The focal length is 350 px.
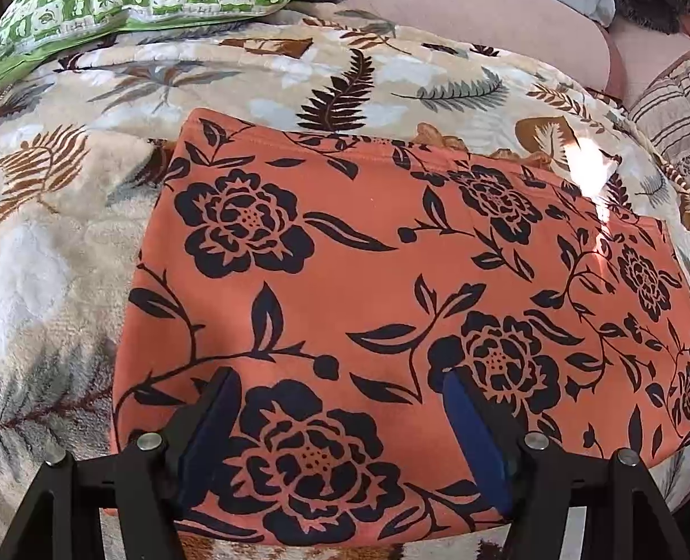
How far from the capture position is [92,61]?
0.31 meters

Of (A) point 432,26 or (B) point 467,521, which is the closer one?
(B) point 467,521

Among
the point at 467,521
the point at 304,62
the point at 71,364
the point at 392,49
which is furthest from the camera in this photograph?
the point at 392,49

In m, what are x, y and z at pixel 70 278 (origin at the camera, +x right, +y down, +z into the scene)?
(-0.163, -0.001, 0.158)

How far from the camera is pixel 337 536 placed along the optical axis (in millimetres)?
108

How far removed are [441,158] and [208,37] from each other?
0.39 m

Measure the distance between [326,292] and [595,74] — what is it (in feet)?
2.68

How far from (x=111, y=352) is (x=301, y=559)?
5.42 inches

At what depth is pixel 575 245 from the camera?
22.4cm

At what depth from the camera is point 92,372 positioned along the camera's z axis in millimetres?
137

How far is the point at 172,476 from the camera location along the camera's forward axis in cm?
6.2

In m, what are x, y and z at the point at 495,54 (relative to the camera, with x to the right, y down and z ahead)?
(0.282, -0.421, 0.502)

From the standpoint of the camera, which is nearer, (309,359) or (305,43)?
(309,359)

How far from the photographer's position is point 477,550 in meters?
0.13

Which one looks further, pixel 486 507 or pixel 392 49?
pixel 392 49

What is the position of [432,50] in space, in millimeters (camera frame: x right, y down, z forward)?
(141, -367, 452)

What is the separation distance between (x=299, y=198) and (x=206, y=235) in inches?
2.27

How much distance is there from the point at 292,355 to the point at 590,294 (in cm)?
20.5

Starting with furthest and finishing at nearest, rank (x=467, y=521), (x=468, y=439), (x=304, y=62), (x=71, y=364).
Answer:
(x=304, y=62) > (x=71, y=364) > (x=467, y=521) > (x=468, y=439)

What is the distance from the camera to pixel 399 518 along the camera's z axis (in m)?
0.11

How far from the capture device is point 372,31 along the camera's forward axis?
1.531 ft

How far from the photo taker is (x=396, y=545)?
0.13 m

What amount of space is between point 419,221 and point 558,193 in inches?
6.56
